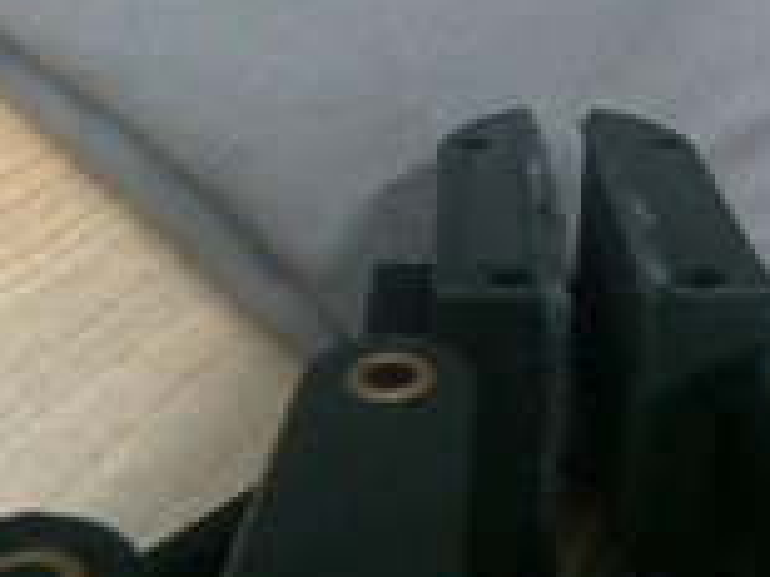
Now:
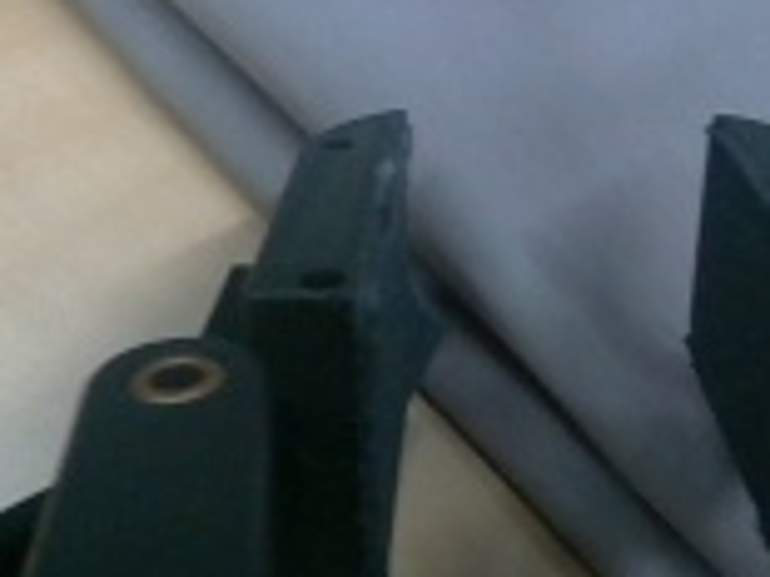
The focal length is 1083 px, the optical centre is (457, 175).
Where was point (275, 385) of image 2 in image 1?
on the gripper
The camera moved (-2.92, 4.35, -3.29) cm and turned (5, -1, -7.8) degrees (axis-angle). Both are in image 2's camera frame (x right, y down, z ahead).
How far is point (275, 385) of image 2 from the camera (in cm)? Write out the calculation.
Same point in image 1: it moves with the camera, so can't triangulate
Depth ≈ 7.3 cm
